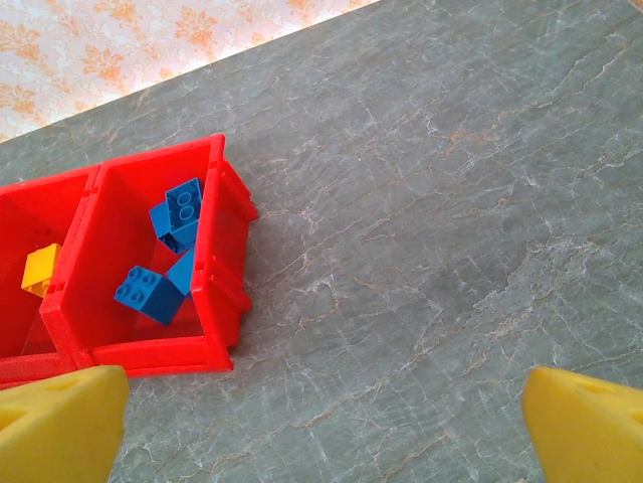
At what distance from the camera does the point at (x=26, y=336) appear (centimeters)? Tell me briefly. Somewhere near 36.5 cm.
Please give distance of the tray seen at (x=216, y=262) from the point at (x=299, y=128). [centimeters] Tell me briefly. 20.7 cm or so.
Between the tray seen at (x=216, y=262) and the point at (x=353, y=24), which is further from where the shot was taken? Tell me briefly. The farther one is the point at (x=353, y=24).
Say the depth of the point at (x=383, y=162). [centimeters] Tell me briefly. About 36.4 cm from the camera.
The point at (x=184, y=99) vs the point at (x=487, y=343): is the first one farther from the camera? Yep.
